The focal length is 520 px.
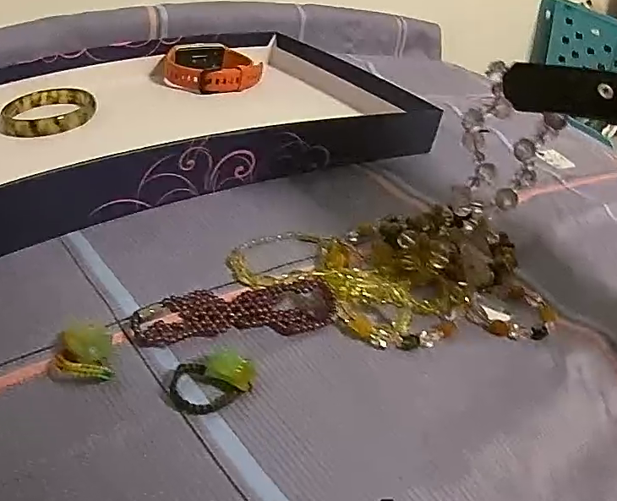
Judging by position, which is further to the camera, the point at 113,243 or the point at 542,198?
the point at 542,198

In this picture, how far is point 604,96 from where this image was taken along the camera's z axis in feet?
0.529

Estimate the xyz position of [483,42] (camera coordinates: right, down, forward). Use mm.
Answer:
(295, -365, 798)

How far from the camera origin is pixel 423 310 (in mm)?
200

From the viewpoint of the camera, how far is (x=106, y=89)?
1.132 feet

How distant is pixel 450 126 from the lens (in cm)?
40.1

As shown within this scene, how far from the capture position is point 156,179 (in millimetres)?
221

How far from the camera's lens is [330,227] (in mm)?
239

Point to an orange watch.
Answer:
(210, 66)

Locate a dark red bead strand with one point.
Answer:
(242, 315)

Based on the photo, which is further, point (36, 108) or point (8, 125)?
point (36, 108)

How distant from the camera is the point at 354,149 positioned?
295 millimetres

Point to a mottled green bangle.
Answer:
[48,111]

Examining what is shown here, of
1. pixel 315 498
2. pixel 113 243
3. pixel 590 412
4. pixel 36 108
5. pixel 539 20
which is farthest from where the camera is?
pixel 539 20

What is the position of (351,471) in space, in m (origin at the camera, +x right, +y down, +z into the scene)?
(0.013, 0.062, 0.137)

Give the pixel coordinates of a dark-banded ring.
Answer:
(210, 380)

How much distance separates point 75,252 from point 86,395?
7.5 centimetres

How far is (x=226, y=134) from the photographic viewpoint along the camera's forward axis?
232mm

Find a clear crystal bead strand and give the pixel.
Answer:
(492, 159)

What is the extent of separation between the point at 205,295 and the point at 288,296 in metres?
0.031

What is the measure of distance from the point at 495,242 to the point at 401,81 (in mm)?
279

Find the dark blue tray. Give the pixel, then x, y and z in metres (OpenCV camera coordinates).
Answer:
(183, 188), at (-0.056, -0.030, 0.235)

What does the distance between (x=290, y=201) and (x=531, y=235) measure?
139 millimetres
